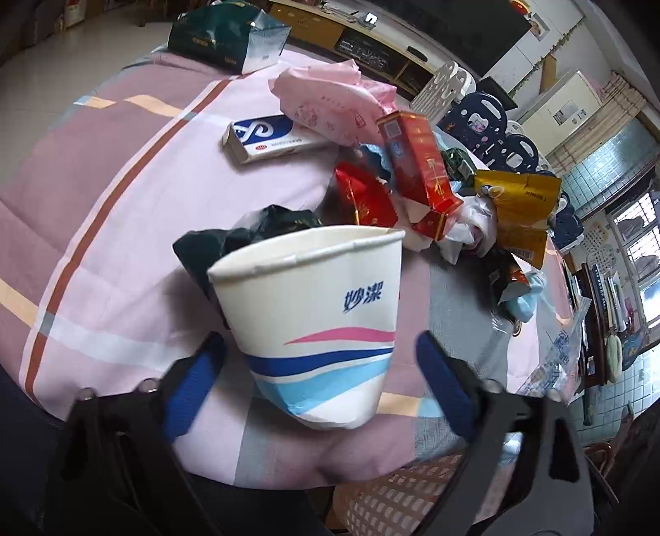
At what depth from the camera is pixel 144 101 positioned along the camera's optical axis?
0.158 metres

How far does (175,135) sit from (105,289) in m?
0.137

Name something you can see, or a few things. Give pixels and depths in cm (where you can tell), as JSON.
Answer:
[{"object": "gold packet", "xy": [520, 206], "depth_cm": 18.1}, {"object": "paper cup", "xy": [317, 313], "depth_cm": 8.3}, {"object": "dark green bag", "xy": [214, 36]}, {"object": "red wrapper", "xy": [363, 198], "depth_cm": 17.9}, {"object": "pink wrapper", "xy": [333, 103], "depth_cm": 17.2}, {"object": "red box", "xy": [417, 164], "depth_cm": 16.4}]

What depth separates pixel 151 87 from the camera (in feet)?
0.554

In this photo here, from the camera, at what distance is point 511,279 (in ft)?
0.714

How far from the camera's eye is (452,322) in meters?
0.210

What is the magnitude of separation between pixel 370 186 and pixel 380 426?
0.168 m

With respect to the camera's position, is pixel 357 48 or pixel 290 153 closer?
pixel 290 153

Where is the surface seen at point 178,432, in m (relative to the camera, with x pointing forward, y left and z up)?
(0.059, 0.049, -0.055)

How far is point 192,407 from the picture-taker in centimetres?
7.2

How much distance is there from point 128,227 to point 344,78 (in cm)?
19.2

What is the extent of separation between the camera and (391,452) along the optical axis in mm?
135

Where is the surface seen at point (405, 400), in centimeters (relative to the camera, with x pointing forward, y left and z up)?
(15.7, -5.4, -9.3)

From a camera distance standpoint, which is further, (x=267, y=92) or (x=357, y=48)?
(x=357, y=48)

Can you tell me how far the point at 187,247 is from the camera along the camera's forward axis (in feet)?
0.313

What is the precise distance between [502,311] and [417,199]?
199 millimetres

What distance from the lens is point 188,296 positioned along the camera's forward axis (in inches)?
4.82

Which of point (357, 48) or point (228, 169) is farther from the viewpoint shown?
point (357, 48)
